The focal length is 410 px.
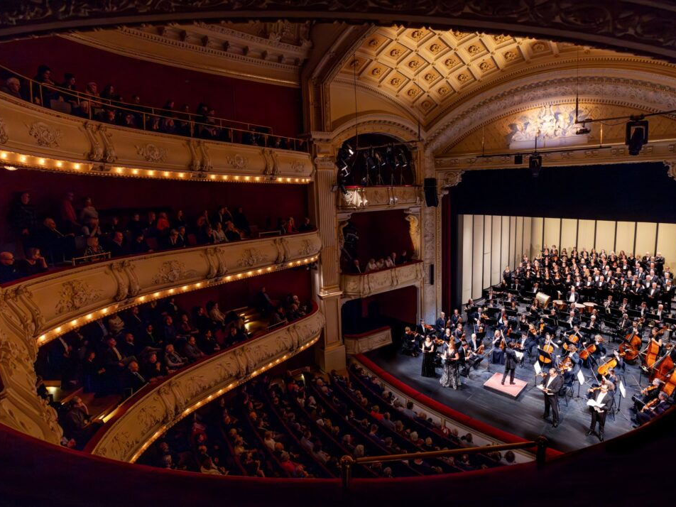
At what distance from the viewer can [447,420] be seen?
1080cm

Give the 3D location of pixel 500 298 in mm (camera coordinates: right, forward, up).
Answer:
(7325, 18435, -2024)

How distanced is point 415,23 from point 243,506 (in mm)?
2407

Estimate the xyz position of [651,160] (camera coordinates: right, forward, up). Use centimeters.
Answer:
(920, 1197, 272)

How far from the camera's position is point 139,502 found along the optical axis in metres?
1.37

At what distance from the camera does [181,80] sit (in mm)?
10681

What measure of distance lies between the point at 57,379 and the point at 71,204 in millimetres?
3407

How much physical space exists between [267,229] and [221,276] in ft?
9.14

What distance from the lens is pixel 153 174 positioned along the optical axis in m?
8.81

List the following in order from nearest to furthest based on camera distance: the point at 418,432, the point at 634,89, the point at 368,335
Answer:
the point at 418,432
the point at 634,89
the point at 368,335

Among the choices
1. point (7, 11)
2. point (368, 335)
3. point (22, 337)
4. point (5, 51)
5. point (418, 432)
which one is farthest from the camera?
point (368, 335)

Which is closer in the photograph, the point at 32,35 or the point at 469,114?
the point at 32,35

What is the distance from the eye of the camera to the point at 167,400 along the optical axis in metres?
8.01

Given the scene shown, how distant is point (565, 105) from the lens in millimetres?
13462

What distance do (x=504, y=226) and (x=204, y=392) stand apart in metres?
17.5

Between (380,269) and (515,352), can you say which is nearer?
(515,352)

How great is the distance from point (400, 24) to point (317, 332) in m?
10.8

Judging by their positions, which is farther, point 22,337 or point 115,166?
point 115,166

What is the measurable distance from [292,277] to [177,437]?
6.24 meters

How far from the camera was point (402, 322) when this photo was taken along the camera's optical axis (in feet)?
58.4

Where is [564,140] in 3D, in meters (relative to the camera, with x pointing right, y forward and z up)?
(7.57, 13.69, 3.77)

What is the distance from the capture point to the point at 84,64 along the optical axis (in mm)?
8898

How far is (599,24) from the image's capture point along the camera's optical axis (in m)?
2.04
